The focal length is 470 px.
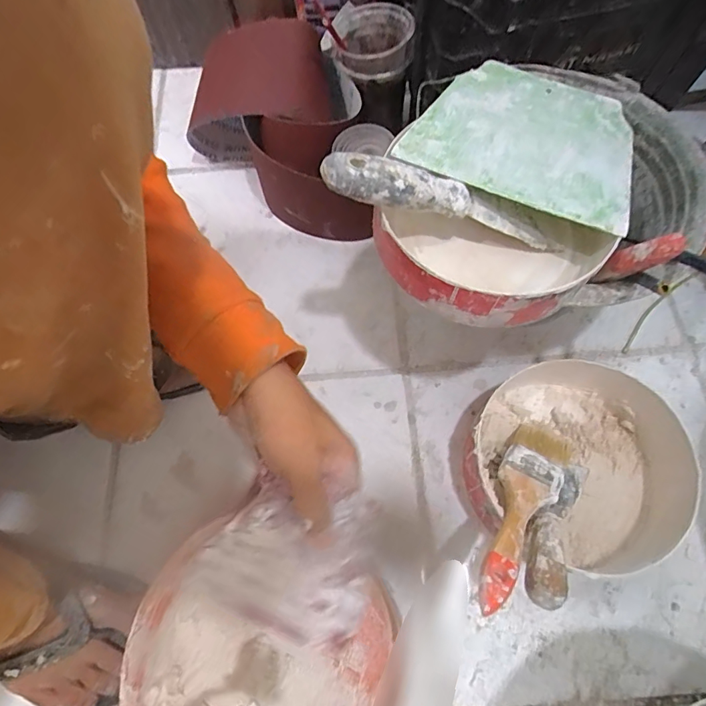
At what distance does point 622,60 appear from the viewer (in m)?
0.54

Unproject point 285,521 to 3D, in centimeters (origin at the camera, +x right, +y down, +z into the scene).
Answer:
(-4.6, 11.4, 31.4)

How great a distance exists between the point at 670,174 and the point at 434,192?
27.2 centimetres

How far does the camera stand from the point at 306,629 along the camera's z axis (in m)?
0.32

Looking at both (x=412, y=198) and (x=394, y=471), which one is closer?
(x=412, y=198)

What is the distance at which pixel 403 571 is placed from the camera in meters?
0.42

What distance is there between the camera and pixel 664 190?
432mm

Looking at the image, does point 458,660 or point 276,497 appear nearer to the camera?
point 276,497

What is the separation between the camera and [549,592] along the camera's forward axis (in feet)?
1.00

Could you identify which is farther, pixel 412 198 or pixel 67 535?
pixel 67 535

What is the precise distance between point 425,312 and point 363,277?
8.2cm

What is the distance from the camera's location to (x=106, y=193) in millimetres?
158

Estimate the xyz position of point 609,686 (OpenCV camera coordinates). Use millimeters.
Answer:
(208, 271, 377)

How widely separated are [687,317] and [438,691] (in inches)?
18.09

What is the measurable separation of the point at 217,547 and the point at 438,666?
23.4 centimetres

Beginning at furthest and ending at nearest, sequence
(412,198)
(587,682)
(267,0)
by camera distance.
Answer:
(267,0) → (587,682) → (412,198)

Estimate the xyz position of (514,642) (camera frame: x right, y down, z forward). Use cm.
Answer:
(13.7, 24.5, 39.4)

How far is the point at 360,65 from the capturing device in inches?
19.90

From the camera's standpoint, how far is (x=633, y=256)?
32.3 centimetres

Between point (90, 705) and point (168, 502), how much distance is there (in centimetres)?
16.2

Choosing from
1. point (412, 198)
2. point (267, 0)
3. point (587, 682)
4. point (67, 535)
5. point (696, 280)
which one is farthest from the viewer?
point (267, 0)

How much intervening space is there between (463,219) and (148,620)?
1.291 ft

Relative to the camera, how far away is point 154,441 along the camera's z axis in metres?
0.48
